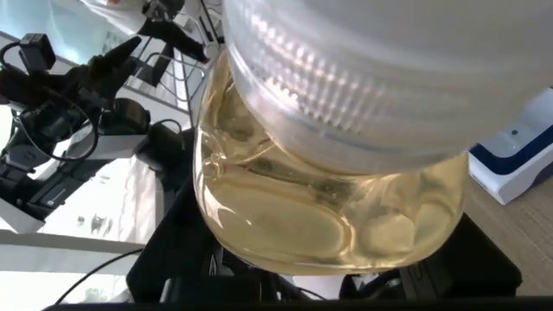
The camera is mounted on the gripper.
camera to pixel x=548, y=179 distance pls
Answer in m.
0.263

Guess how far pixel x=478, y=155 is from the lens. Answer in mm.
267

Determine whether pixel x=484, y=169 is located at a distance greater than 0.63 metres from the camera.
No

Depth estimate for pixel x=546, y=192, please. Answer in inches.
10.3

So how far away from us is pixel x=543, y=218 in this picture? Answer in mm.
258

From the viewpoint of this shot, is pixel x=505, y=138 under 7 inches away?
No

